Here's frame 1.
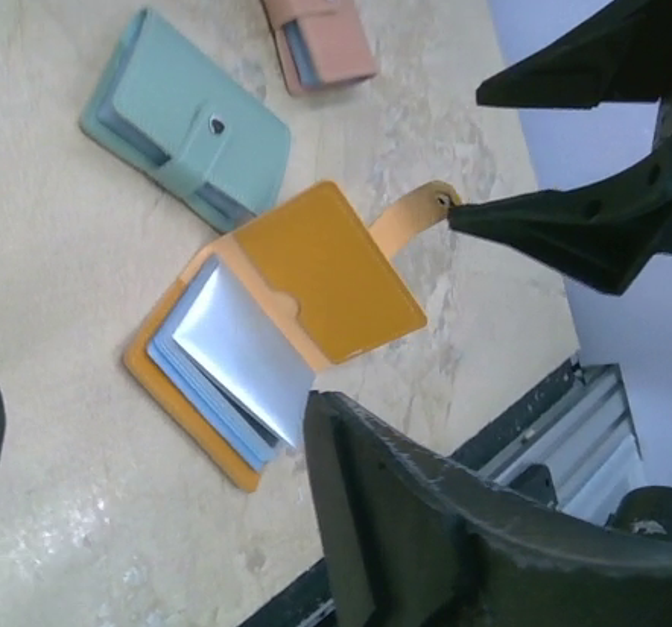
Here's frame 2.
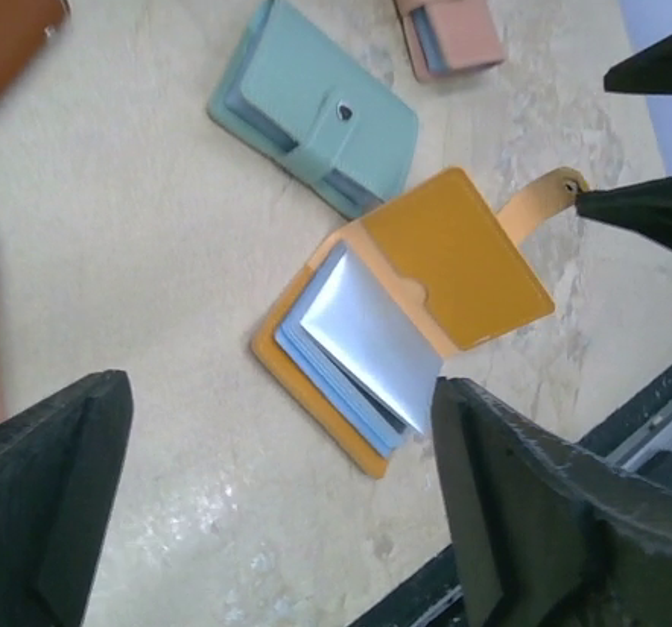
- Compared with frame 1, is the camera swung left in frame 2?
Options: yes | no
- yes
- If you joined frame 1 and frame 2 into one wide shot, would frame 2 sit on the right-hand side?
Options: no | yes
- no
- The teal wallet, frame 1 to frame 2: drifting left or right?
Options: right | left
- right
